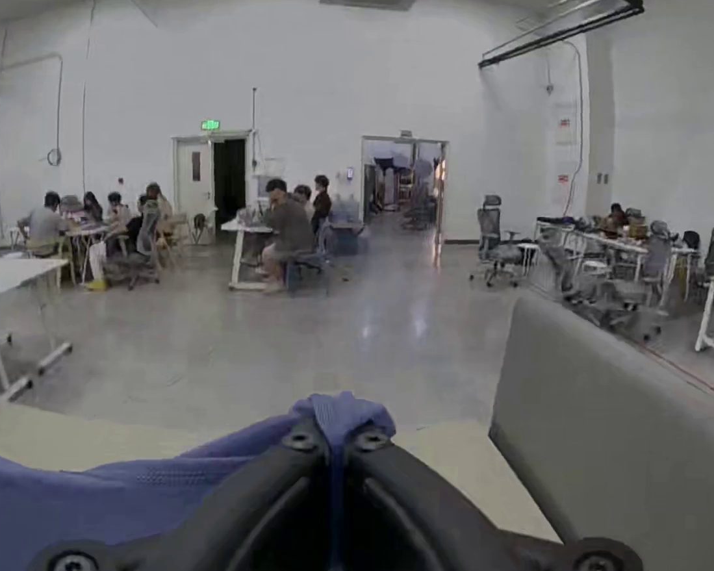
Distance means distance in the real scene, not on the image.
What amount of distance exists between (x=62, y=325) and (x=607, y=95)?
9313 mm

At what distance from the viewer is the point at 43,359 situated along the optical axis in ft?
6.75

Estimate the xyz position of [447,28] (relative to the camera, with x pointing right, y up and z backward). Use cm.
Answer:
(189.9, 503.7, -602.6)

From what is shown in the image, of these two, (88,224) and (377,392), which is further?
(88,224)

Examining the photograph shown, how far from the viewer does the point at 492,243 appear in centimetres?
465.0

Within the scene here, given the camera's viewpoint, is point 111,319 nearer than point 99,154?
Yes

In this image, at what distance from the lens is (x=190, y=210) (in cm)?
626.4

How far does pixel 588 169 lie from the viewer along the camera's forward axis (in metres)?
5.99

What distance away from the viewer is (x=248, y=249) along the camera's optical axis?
4.26m

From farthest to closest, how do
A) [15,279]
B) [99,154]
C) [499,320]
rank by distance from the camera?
[99,154]
[499,320]
[15,279]

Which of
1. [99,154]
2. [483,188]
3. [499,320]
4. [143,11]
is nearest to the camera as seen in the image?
[499,320]

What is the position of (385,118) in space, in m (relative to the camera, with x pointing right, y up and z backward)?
(0.563, 3.090, -6.391)

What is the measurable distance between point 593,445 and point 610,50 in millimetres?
8273

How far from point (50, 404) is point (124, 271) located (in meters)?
2.71

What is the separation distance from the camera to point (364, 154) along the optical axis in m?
6.54

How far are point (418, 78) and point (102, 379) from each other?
6873 mm

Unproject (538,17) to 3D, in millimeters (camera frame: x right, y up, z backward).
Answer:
(4193, 5826, -6139)

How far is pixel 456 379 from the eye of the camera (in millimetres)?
2537

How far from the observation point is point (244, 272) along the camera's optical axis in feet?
14.60

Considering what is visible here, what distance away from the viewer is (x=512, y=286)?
4777 mm

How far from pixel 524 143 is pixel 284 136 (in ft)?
16.32

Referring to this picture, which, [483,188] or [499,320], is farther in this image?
[483,188]

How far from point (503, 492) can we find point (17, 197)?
892.5 centimetres
